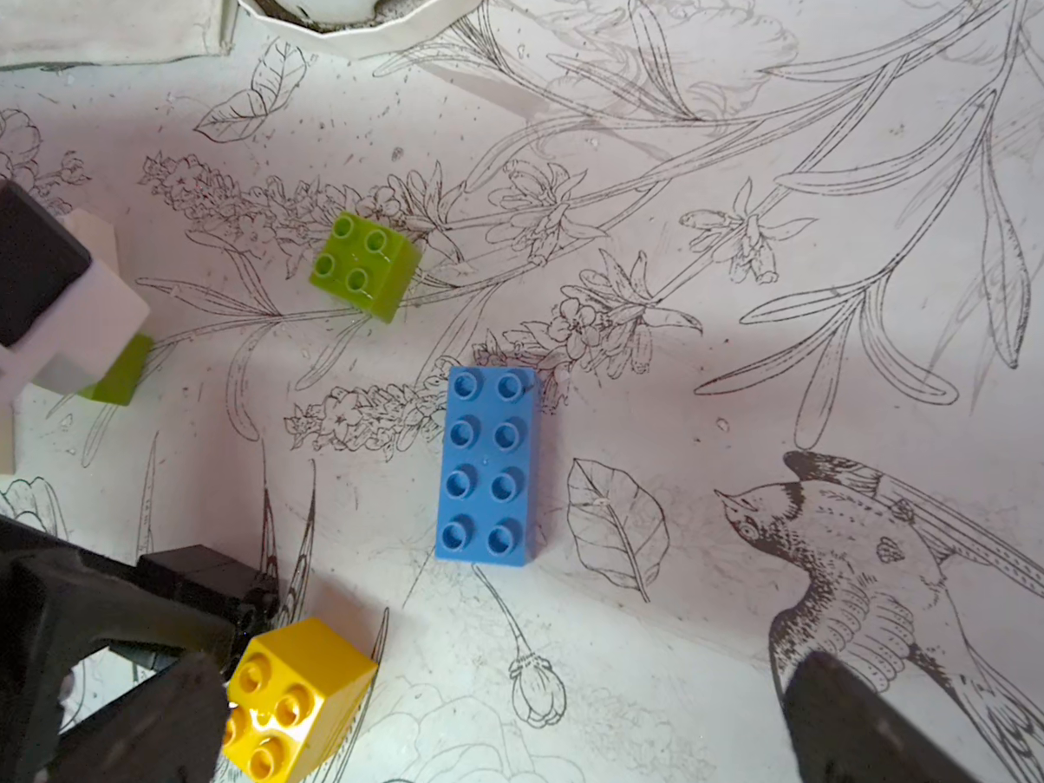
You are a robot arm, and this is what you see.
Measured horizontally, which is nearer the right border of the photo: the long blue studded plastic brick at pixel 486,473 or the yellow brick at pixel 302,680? the long blue studded plastic brick
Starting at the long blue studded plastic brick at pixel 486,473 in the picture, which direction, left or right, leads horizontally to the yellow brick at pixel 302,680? left
